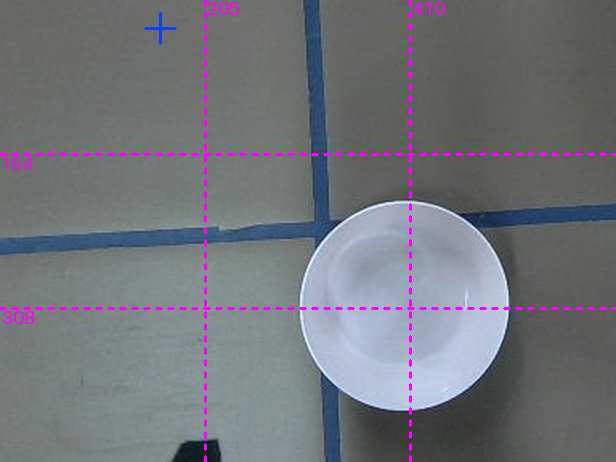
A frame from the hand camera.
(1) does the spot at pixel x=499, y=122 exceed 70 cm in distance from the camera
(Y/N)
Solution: N
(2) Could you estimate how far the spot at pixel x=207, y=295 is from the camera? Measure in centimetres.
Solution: approx. 47.6 cm
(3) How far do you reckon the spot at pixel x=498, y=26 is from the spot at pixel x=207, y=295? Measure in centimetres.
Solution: approx. 25.0 cm
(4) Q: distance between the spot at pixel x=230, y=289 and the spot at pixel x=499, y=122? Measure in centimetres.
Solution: approx. 20.0 cm
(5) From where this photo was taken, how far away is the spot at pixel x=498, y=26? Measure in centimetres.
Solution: approx. 45.7 cm
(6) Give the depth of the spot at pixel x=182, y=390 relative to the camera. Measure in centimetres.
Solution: approx. 48.0 cm
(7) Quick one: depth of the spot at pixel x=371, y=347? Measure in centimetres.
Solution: approx. 47.0 cm
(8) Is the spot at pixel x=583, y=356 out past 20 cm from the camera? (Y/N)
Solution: Y
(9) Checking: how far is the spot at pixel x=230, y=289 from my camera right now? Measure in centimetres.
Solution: approx. 47.5 cm
